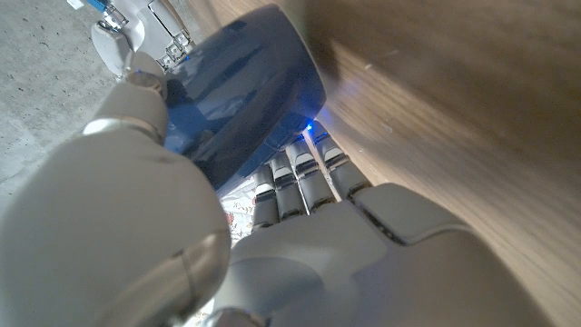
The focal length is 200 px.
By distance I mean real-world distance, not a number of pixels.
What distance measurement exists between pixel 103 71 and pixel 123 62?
539 millimetres

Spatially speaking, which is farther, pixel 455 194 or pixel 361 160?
pixel 361 160

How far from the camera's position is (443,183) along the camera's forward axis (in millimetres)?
105

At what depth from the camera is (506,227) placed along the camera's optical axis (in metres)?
0.087

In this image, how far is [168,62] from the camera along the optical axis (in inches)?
13.20

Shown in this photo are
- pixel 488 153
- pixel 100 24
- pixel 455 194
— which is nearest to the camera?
pixel 488 153

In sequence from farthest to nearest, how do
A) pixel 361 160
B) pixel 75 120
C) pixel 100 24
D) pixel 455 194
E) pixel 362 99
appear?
pixel 75 120 > pixel 100 24 > pixel 361 160 > pixel 362 99 > pixel 455 194

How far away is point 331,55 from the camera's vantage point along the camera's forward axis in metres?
0.127

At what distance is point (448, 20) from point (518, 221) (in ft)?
0.251

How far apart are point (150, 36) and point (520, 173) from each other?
0.413m

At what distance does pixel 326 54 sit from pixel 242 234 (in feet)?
1.859

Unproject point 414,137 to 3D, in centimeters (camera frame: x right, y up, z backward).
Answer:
(6.6, 1.4, -10.5)

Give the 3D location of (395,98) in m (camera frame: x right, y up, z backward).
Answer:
(0.054, 0.032, -0.101)

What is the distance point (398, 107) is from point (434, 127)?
0.019 m

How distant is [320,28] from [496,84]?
90mm

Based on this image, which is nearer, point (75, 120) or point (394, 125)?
point (394, 125)

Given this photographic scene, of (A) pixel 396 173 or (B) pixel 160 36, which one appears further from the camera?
(B) pixel 160 36

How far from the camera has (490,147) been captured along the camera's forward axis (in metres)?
0.074

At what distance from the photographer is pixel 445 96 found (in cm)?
7.8

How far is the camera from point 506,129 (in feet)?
0.217

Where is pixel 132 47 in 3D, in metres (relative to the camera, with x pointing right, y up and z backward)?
(-0.231, 0.167, -0.308)

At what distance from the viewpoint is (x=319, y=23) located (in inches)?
4.67

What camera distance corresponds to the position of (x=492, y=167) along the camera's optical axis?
7.8 cm
